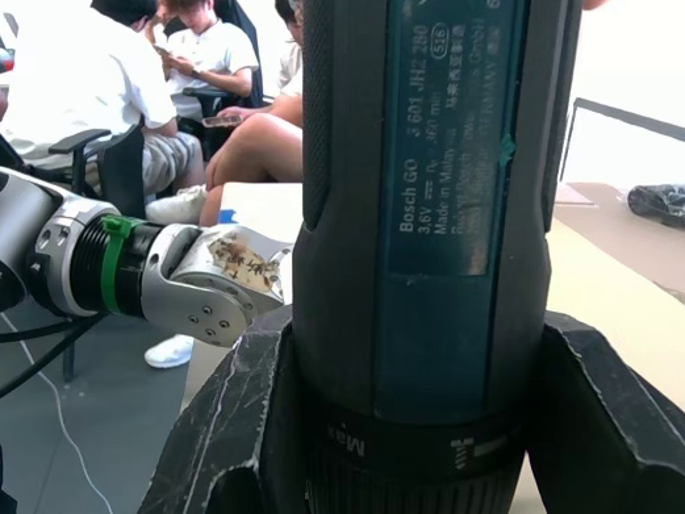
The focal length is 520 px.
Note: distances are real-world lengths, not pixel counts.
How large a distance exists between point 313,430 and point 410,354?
2.2 cm

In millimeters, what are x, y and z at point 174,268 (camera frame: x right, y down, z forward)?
(-88, 7, 279)

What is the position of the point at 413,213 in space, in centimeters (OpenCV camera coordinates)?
(0.8, -0.5, 6.0)

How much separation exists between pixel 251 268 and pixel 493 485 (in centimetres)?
22.1

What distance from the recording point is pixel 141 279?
0.278m

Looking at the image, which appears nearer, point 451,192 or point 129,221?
point 451,192

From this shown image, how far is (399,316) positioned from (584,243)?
53.3 centimetres

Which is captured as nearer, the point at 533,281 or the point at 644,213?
the point at 533,281

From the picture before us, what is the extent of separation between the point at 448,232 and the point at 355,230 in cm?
1.1

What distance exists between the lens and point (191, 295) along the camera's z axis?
27.4cm

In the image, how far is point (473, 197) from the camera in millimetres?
60

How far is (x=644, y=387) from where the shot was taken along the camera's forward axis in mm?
63

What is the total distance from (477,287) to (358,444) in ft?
0.091

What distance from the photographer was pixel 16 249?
0.902ft

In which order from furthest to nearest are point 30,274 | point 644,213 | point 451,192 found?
point 644,213
point 30,274
point 451,192

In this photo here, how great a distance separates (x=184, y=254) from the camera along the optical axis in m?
0.284

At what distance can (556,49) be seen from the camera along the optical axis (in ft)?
0.193

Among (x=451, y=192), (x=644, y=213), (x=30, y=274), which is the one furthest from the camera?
(x=644, y=213)

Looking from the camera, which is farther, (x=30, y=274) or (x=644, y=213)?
(x=644, y=213)

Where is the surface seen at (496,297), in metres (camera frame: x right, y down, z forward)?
(0.019, 0.005, 0.063)

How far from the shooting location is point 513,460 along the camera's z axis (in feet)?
0.253

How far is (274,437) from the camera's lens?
0.204 feet

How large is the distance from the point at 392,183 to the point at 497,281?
0.018 metres
